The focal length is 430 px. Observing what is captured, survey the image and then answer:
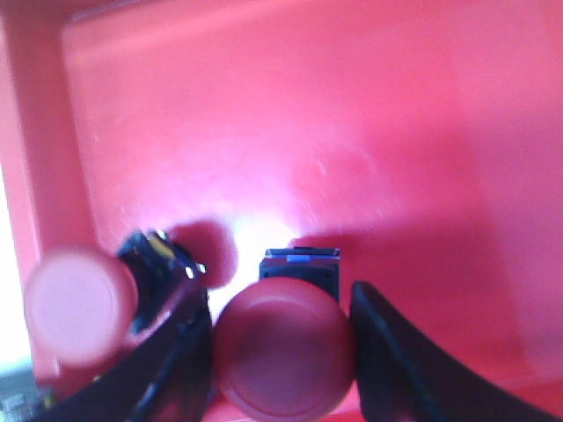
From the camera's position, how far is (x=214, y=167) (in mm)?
217

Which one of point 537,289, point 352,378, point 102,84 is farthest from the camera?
point 102,84

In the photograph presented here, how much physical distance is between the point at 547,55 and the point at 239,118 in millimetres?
145

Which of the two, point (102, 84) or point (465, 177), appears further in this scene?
point (102, 84)

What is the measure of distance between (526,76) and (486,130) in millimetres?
30

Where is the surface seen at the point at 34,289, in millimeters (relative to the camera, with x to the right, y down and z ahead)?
(-81, 29, 144)

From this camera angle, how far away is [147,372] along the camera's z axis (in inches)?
2.94

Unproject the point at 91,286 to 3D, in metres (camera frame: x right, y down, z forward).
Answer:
(-0.061, 0.028, 0.142)

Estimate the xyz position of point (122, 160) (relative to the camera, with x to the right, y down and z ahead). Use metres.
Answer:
(-0.080, -0.021, 0.224)

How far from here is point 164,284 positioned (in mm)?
178

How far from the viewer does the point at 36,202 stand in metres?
0.201

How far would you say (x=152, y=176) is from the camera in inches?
8.71

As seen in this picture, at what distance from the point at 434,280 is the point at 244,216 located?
0.094 m

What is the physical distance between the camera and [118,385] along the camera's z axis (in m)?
0.071

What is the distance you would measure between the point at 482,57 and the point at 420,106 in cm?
3.5

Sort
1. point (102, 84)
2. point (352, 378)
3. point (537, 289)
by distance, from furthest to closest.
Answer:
1. point (102, 84)
2. point (537, 289)
3. point (352, 378)

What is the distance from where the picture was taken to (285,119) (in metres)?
0.213

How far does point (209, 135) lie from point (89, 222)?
2.99 inches

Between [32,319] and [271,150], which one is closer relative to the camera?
[32,319]

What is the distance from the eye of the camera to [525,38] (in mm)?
200

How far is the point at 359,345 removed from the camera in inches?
4.00

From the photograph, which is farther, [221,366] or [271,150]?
[271,150]

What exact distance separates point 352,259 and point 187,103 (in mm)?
113
